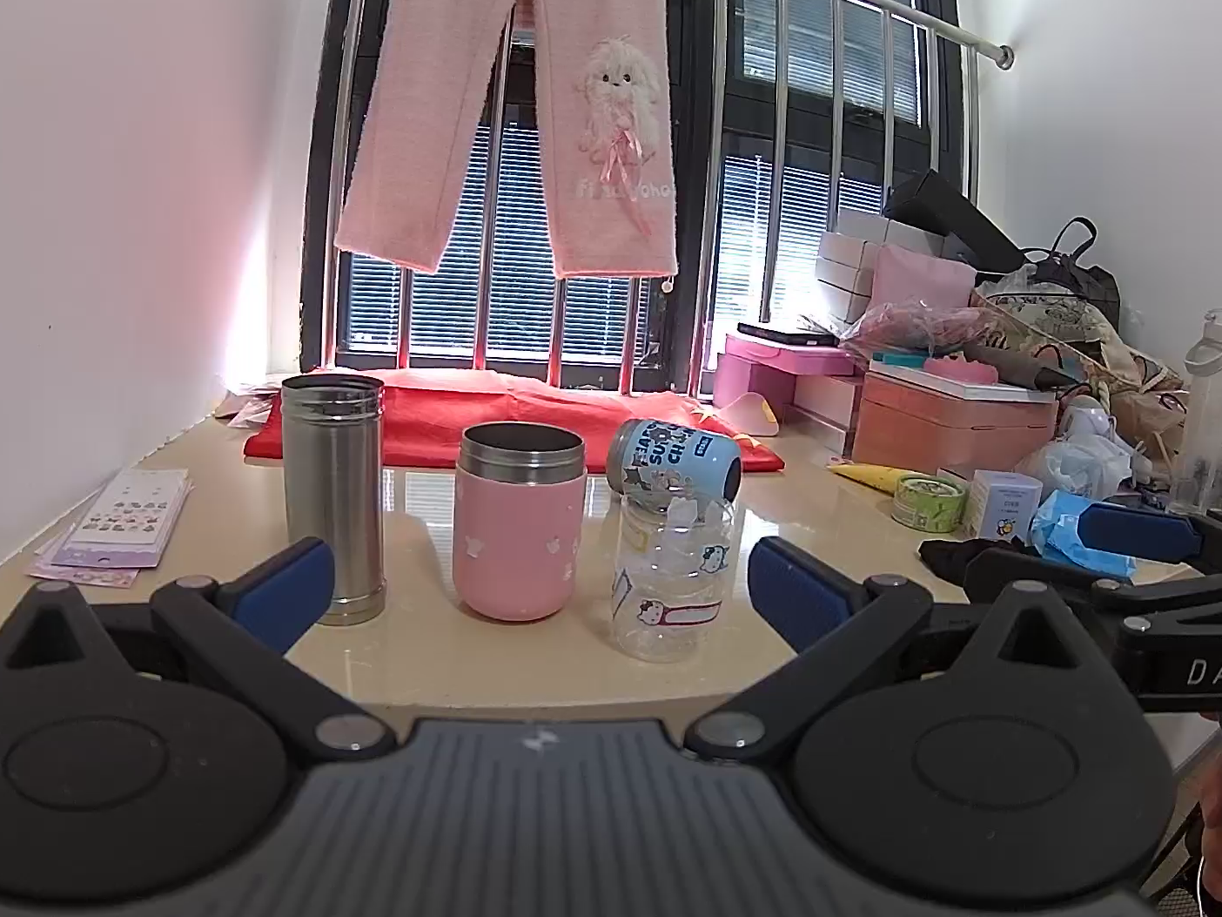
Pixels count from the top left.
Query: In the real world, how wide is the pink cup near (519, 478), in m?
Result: 0.077
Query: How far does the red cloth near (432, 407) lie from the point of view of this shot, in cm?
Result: 83.7
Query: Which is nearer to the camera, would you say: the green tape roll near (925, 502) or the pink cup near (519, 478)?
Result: pink cup
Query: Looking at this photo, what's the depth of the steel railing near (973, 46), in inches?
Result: 44.0
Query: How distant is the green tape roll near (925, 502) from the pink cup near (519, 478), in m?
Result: 0.450
